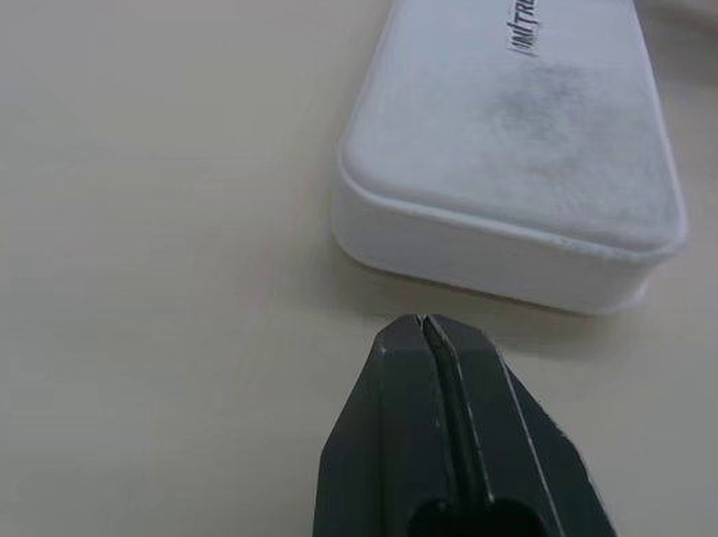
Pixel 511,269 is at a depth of 4.7 in.
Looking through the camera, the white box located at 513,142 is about 4.8 in away.
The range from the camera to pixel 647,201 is 4.6 in.
